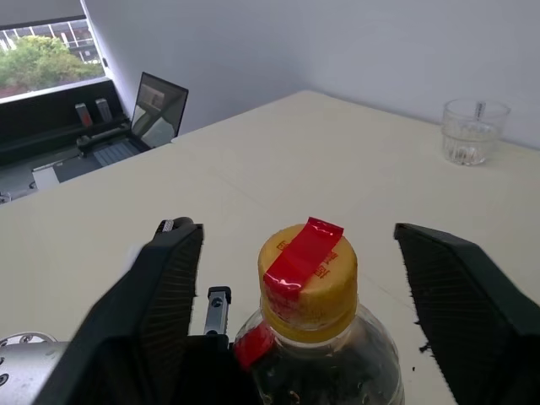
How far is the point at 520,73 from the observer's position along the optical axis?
1.628 ft

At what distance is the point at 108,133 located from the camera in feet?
3.524

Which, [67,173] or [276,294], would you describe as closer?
[276,294]

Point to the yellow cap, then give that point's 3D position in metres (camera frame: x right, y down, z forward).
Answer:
[310,283], at (0.012, 0.021, 0.084)

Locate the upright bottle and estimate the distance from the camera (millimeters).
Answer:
(314, 354), 99 millimeters

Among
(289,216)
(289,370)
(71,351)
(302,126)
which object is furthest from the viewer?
(302,126)

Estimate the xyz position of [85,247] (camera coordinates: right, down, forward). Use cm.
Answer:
(-23.5, 6.1, 43.6)

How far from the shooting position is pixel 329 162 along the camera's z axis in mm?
551

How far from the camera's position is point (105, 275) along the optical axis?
0.389 meters

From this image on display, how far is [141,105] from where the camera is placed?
3.388 ft

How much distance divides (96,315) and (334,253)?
0.060 metres

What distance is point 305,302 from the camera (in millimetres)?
83

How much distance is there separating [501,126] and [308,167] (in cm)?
28.8

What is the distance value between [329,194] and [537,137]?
0.348 metres

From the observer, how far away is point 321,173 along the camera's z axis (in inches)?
20.70

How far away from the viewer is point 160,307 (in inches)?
2.60

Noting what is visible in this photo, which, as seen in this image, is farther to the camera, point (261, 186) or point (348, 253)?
point (261, 186)

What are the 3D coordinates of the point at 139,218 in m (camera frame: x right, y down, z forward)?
(-0.179, 0.024, 0.478)

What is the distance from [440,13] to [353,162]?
0.287 meters
